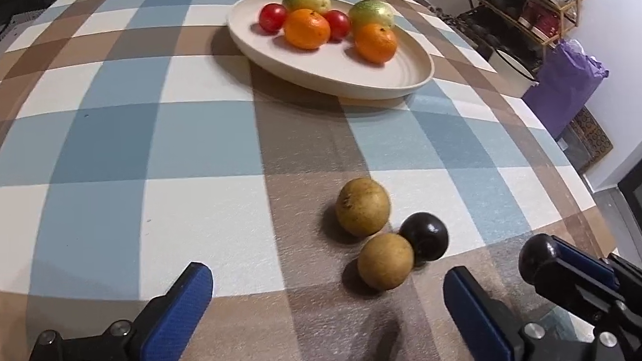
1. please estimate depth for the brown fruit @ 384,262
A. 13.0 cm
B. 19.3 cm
A.
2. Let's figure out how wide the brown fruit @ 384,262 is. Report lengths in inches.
1.0 in
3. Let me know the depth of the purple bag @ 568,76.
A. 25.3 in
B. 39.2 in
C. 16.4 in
B.
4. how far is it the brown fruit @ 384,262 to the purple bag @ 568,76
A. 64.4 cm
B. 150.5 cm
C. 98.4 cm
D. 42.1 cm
B.
